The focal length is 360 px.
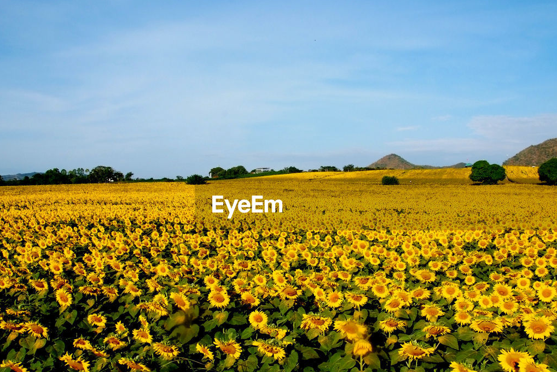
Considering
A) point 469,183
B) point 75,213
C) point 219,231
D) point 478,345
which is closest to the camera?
point 478,345

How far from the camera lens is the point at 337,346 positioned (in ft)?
10.9

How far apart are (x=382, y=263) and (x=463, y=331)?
3.12 metres

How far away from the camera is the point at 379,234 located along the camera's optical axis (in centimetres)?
852

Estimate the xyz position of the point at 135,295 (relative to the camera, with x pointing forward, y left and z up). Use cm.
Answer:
(458, 179, -139)

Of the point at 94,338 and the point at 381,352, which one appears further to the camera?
the point at 94,338

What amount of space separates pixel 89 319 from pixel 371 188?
49.2 meters

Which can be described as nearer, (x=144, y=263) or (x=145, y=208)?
(x=144, y=263)

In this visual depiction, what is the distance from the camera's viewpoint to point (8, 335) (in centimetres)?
433

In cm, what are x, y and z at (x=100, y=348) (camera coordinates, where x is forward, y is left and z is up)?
(334, 162, -150)

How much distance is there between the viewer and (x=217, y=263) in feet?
19.0

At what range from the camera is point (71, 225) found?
13757 millimetres

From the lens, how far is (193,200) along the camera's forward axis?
98.9 ft

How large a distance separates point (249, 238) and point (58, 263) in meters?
3.78

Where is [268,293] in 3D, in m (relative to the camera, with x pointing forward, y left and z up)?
(4.19, 0.11, -1.27)

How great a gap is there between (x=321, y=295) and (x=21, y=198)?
113 ft

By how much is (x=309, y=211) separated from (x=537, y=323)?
53.5 ft

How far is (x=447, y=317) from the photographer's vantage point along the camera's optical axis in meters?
3.64

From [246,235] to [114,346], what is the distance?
631 centimetres

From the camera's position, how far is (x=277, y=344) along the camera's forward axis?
10.5 ft

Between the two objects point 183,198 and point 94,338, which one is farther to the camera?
point 183,198

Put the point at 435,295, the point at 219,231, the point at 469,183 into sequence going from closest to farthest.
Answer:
the point at 435,295 → the point at 219,231 → the point at 469,183

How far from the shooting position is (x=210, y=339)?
146 inches
